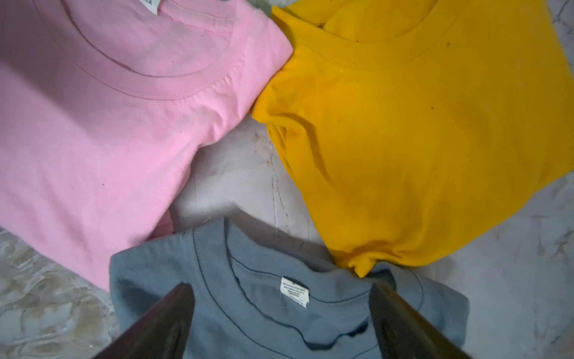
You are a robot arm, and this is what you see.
Prompt: At what distance from the camera does the point at (320, 48) appear? Reply in plain English.
Response: Estimated at 156 mm.

Prompt: The point at (455, 222) — depth? Reply in plain English.
Response: The point at (455, 222) sits about 176 mm away.

Prompt: What distance is the point at (272, 41) from the camera at? Reply in plain English.
Response: Maybe 145 mm.

Prompt: Would the point at (321, 199) be more than 80 mm from the camera in this shot? Answer yes or no.
Response: Yes.

Prompt: the depth at the point at (293, 96)? Reply in plain English.
Response: 157 mm, roughly.

Prompt: Could you estimate how far the point at (161, 294) is from the camera? Reply in plain English.
Response: It's roughly 159 mm from the lens.

